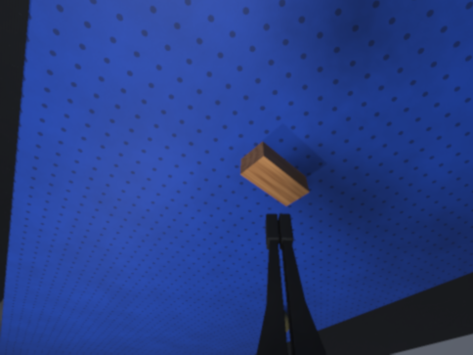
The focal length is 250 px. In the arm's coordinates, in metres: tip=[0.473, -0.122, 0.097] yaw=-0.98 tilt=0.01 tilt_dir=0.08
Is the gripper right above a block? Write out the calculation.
Block: pixel (274, 174)
Spot straight below the gripper: (267, 120)
Offset right in the image: about 0.007 m
Offset up in the image: about -0.042 m
Image right, in the arm's axes = (cos(yaw), sin(yaw)) = (cos(-0.98), sin(-0.98)) = (0.557, -0.830)
Image up, in the arm's axes = (-sin(yaw), cos(yaw)) = (0.830, 0.557)
Move = offset right * image right + offset up * image up = 0.007 * (0.557, -0.830) + (-0.042) * (0.830, 0.557) = (-0.031, -0.029) m
New position = tip + move = (0.473, -0.122) + (-0.031, -0.029) = (0.442, -0.151) m
Length of the move = sqrt((-0.031)^2 + (-0.029)^2) = 0.042 m
Lined up (within 0.02 m)? 0.042 >= 0.02, so no
